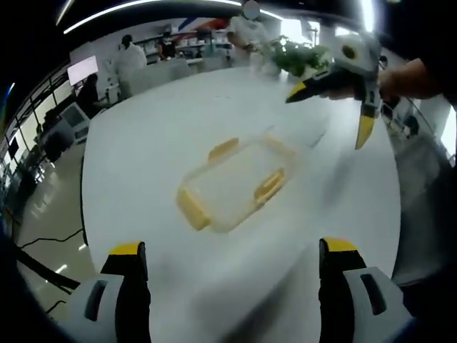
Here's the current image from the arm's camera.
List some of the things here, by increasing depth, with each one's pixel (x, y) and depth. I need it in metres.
- clear plastic container lid: [237, 179], 0.226 m
- green leafy plant: [289, 56], 0.609 m

